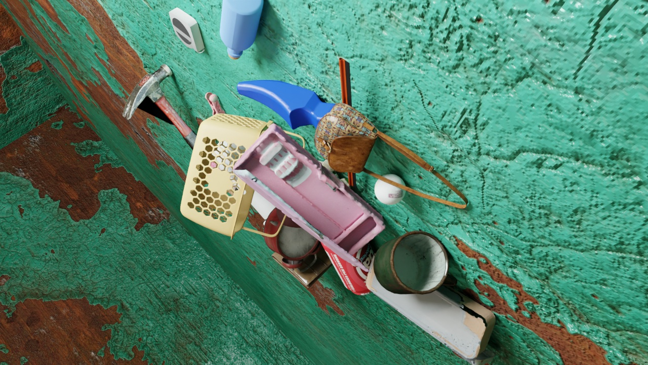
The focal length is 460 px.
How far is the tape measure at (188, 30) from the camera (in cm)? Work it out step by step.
Edge pixels: (178, 7), (196, 52)
Actual size across the view: about 8.1 cm
Size in pixels = sqrt((196 - 178)^2 + (52 - 7)^2) = 48 px
Depth = focal length * actual size / size in pixels = 460 * 8.1 / 48 = 77.6 cm
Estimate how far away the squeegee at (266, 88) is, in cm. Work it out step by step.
Edge pixels: (237, 84), (356, 183)
Actual size across the view: about 20.7 cm
Size in pixels = sqrt((356 - 237)^2 + (183 - 84)^2) = 155 px
Depth = focal length * actual size / size in pixels = 460 * 20.7 / 155 = 61.4 cm
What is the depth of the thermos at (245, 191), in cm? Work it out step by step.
Edge pixels: (225, 141), (263, 220)
Actual size across the view: about 19.0 cm
Size in pixels = sqrt((263 - 225)^2 + (220 - 141)^2) = 88 px
Depth = focal length * actual size / size in pixels = 460 * 19.0 / 88 = 99.3 cm
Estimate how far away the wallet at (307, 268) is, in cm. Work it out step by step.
Edge pixels: (274, 253), (309, 287)
Actual size across the view: about 10.8 cm
Size in pixels = sqrt((309 - 274)^2 + (287 - 253)^2) = 49 px
Depth = focal length * actual size / size in pixels = 460 * 10.8 / 49 = 101.4 cm
